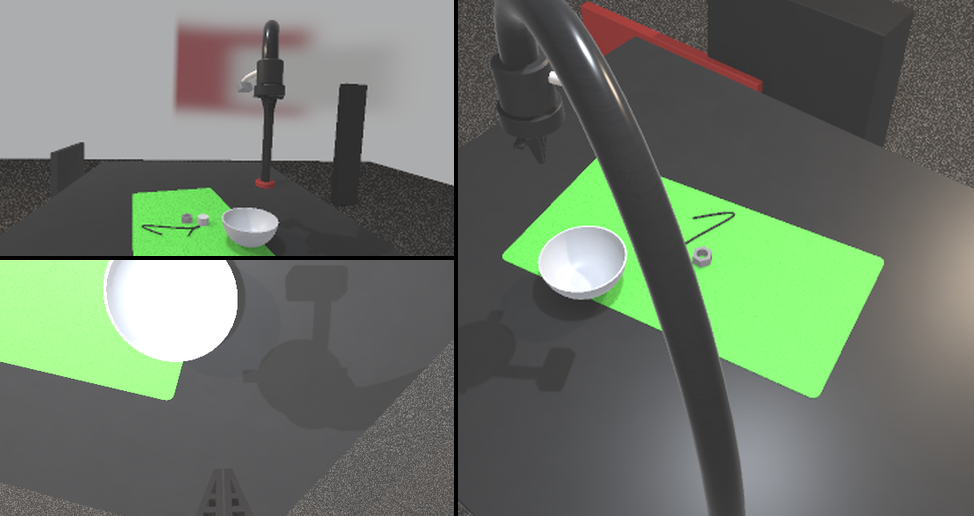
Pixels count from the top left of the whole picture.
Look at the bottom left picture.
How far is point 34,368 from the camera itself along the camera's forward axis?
429 millimetres

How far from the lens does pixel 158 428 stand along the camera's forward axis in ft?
1.63

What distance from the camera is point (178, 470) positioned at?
550 millimetres

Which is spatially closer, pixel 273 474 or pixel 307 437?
pixel 307 437

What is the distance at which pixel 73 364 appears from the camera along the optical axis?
1.407 feet

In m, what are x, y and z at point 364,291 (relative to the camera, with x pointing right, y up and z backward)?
(0.181, 0.127, -0.397)

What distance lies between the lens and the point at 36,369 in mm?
430

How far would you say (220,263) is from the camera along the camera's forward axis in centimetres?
33.0

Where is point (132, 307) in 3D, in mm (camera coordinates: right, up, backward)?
(-117, 98, -368)

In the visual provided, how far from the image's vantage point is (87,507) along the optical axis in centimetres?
172.1

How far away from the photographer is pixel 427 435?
1552 millimetres

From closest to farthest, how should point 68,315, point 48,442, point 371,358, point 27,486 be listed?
point 68,315 < point 371,358 < point 48,442 < point 27,486

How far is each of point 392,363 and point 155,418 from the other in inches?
14.80

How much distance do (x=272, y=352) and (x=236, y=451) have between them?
19.6cm

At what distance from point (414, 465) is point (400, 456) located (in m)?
0.12

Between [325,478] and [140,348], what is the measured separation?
157.6cm

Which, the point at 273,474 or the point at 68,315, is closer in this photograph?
the point at 68,315
